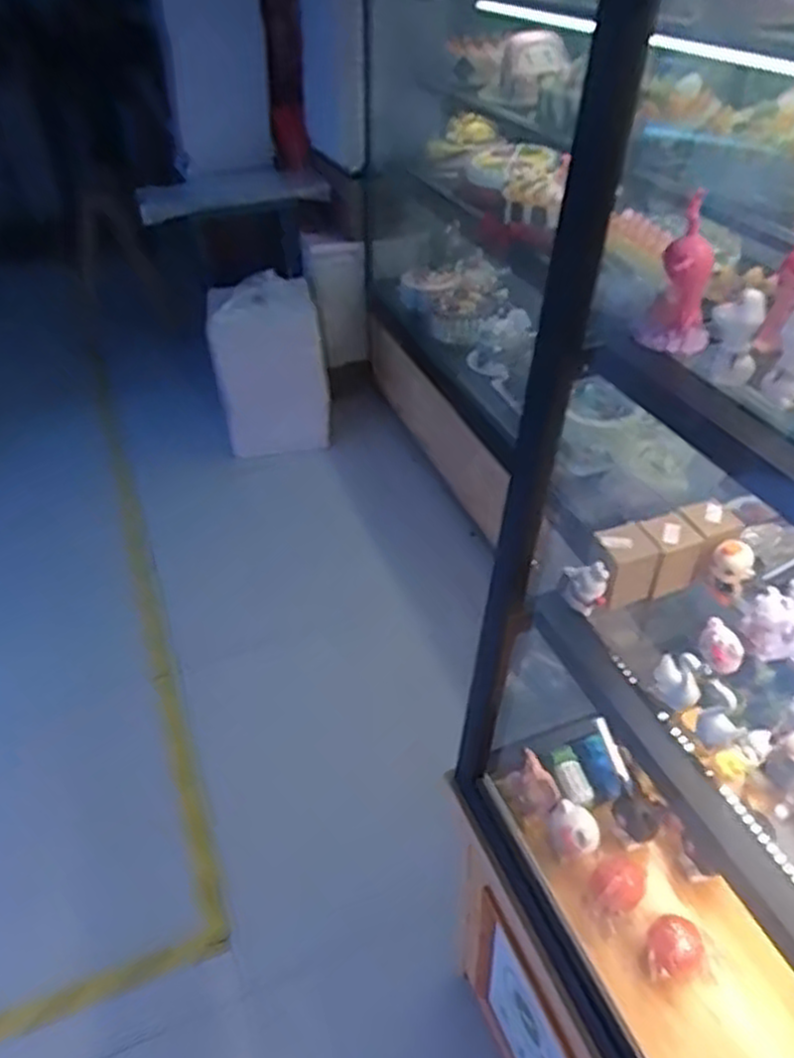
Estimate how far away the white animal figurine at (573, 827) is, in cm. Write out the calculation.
Edge pixels: (567, 799), (567, 857)
Physical size: about 6.7 cm
Size in the image = 857 - 799 = 58 px
Focal length: about 780 px
Distance = focal length * physical size / size in the image = 780 * 6.7 / 58 = 90.1 cm
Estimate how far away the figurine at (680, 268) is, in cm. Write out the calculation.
Edge pixels: (704, 191), (654, 350)
Physical size: about 12.8 cm
Size in the image = sqrt((704 - 654)^2 + (350 - 191)^2) = 167 px
Distance = focal length * physical size / size in the image = 780 * 12.8 / 167 = 59.8 cm
